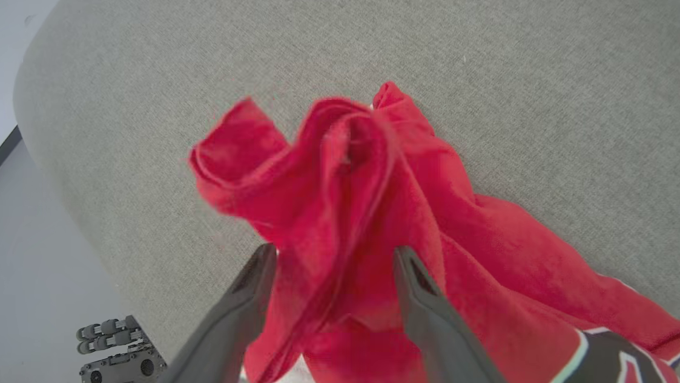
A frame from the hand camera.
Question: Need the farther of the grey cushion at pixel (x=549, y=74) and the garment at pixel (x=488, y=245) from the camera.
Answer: The grey cushion is the more distant one.

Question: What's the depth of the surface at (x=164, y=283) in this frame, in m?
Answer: It's about 0.214 m away.

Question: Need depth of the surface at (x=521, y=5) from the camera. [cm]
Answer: Approximately 18.4 cm.

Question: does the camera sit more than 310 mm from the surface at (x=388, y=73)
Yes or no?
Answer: No.

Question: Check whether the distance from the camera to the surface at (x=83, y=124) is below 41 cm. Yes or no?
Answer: Yes.

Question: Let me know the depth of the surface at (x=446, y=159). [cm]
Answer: Its depth is about 14.7 cm.

